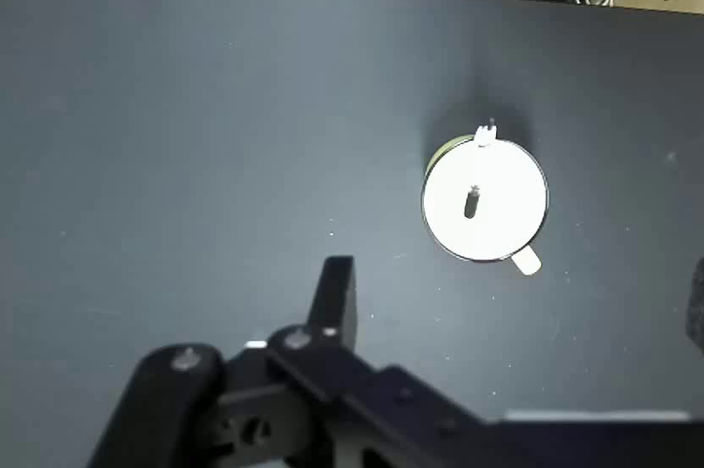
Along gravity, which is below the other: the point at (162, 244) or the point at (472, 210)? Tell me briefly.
It's the point at (162, 244).
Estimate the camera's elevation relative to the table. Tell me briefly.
It's 542 mm up.
